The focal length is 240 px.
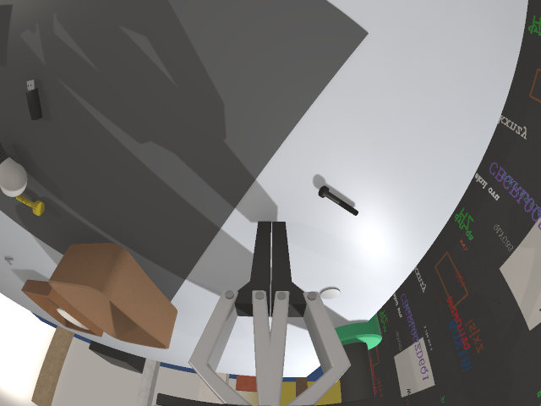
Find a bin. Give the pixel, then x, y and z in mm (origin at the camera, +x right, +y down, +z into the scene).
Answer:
[121, 288], at (-132, 75, 179)

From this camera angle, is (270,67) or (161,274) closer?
(270,67)

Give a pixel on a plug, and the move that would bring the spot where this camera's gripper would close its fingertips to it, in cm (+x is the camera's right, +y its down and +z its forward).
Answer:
[33, 101], offset (-16.4, -8.8, -6.5)

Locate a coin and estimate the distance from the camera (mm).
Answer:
[330, 293], 227 mm

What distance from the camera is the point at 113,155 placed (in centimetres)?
13.7

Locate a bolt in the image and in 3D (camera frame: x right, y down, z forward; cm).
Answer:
(325, 193), at (3.3, -0.6, 14.5)

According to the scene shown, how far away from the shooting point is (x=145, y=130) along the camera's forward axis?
5.01 inches

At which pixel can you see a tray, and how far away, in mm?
[51,307], 331 mm

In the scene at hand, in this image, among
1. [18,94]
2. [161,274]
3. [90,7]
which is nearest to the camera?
[90,7]

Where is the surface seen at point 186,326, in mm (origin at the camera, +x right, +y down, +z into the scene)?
(-120, 177, 304)

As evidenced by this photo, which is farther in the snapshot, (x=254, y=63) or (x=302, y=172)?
(x=302, y=172)

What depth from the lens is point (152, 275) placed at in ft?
0.725

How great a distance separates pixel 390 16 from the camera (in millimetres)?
85

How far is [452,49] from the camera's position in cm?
8.9

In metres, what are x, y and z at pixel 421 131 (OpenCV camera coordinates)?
(0.091, -0.043, 0.123)

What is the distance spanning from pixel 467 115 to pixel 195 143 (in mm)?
170

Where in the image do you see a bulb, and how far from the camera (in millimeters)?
[11,175], 121 millimeters

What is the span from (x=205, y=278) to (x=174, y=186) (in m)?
0.106

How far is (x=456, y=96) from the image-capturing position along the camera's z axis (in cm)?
10.6

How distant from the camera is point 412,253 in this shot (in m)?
0.192

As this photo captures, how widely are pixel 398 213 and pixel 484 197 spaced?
186 millimetres

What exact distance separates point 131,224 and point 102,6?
160 millimetres

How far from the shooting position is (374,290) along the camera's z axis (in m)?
0.230
